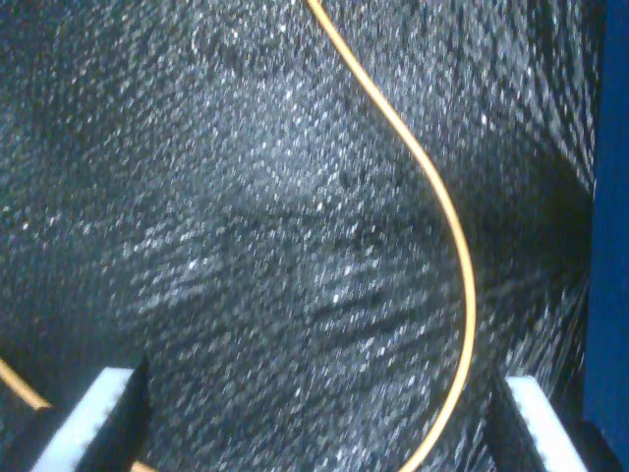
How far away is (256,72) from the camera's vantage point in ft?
1.35

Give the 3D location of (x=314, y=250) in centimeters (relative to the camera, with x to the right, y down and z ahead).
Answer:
(-0.5, 1.1, 40.9)

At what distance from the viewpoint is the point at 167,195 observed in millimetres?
403

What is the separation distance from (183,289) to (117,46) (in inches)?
6.66

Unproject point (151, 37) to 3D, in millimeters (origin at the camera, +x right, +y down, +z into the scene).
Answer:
(-115, -132, 408)

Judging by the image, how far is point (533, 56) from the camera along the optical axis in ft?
1.40

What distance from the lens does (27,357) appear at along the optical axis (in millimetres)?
390

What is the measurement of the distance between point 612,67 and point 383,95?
0.534 feet

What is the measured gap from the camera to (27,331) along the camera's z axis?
0.39m

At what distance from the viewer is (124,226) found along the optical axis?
0.40 m

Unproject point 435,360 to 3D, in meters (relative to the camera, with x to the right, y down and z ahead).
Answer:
(0.077, 0.086, 0.407)

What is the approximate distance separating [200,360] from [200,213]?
9.8 centimetres

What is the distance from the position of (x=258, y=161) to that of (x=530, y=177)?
0.19 m

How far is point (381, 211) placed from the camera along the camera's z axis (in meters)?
0.41

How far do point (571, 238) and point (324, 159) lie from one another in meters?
0.18

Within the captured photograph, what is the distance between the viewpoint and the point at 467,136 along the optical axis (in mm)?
421

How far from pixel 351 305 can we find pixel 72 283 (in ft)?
0.61

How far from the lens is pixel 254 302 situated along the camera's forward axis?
15.87 inches
